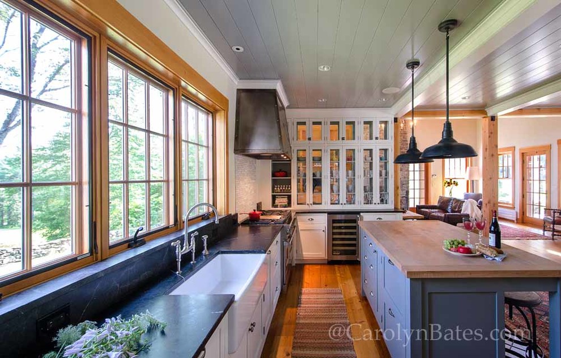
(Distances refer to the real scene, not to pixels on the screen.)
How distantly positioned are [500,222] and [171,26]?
995 centimetres

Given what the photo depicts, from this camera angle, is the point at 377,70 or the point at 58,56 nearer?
the point at 58,56

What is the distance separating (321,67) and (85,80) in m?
2.30

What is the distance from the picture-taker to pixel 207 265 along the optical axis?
1.90 metres

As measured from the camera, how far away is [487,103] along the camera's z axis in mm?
4559

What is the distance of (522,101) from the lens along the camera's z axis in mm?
4062

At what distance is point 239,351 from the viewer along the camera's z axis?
146cm

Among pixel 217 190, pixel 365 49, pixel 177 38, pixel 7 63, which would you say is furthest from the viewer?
pixel 217 190

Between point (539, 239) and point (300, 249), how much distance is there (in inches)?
217

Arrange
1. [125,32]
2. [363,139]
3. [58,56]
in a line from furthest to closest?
[363,139]
[125,32]
[58,56]

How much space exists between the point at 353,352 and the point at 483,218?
1478 mm

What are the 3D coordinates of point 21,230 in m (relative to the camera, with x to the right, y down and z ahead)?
(-0.98, 0.19, 1.00)

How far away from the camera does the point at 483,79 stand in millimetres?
3258

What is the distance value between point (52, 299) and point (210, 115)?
2.27 meters

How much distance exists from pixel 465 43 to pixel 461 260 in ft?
6.40

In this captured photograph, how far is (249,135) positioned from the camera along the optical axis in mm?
3312

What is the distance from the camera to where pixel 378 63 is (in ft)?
9.30

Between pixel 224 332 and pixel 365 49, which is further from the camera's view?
pixel 365 49

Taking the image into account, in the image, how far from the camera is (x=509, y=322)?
2590 mm

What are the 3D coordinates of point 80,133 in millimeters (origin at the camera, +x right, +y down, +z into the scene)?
(-956, -216, 1263)

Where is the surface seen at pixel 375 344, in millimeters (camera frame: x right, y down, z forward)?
(826, 1437, 2295)

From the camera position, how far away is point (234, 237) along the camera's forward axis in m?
2.62

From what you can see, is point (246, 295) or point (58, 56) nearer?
point (58, 56)
